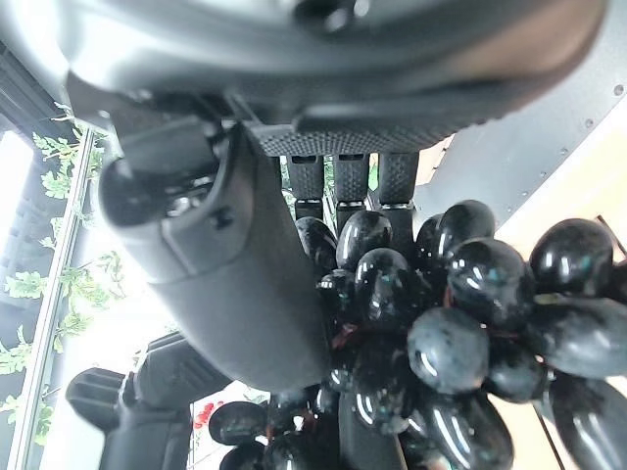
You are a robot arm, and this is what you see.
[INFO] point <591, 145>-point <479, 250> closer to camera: point <479, 250>
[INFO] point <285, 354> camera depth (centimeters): 8.1
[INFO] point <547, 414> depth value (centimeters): 8.2
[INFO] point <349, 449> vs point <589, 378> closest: point <589, 378>
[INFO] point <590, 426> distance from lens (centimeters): 7.7
